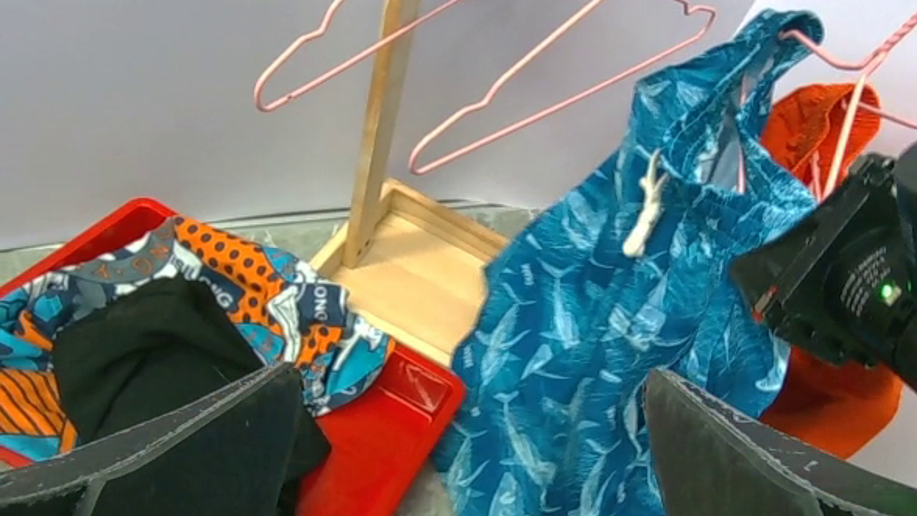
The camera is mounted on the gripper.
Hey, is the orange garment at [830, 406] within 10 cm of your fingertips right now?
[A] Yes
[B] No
B

